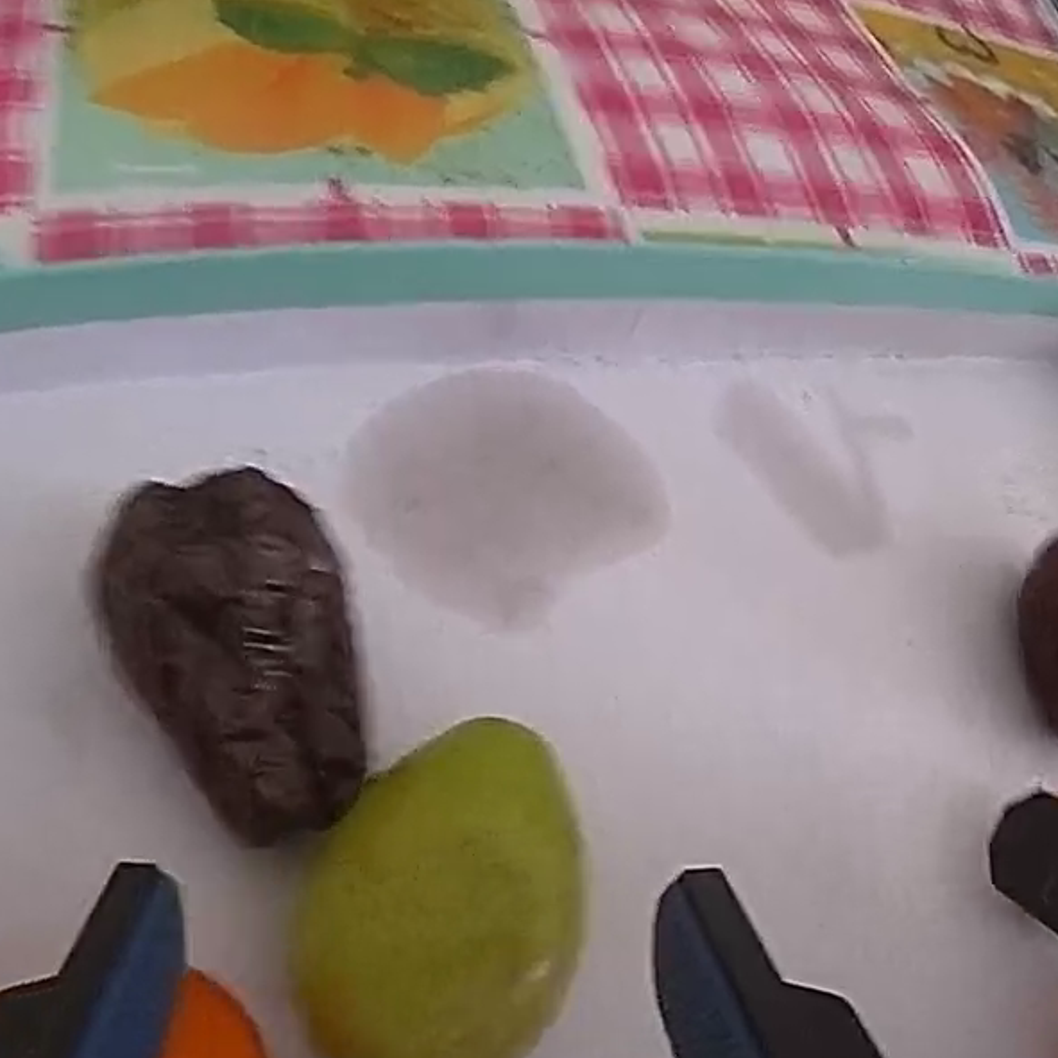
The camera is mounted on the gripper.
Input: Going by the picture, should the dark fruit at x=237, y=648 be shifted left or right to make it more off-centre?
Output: left
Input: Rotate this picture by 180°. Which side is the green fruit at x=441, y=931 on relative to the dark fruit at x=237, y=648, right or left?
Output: left
